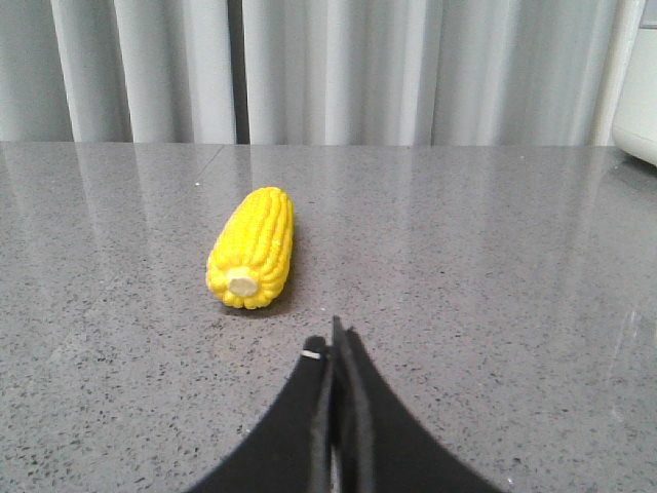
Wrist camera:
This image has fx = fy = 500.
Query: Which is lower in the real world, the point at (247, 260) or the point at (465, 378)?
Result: The point at (465, 378)
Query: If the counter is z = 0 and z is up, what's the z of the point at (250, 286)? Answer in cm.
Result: 2.4 cm
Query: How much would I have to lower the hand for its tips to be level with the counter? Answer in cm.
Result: 9.6 cm
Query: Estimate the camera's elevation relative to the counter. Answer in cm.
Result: 17.0 cm
